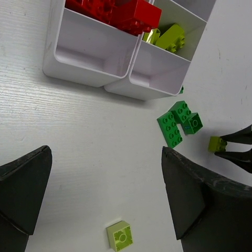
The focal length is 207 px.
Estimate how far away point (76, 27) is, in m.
0.24
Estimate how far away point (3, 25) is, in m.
0.26
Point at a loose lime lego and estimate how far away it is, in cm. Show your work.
Position in the image: (120, 236)
Edges: (107, 238), (131, 233)
Apparent span = sqrt((131 - 107)^2 + (238 - 233)^2) = 25 px
Actual span ≈ 3.8 cm
Depth = focal length * actual span / apparent span = 207 * 3.8 / 25 = 31.5 cm
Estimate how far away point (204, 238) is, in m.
0.08
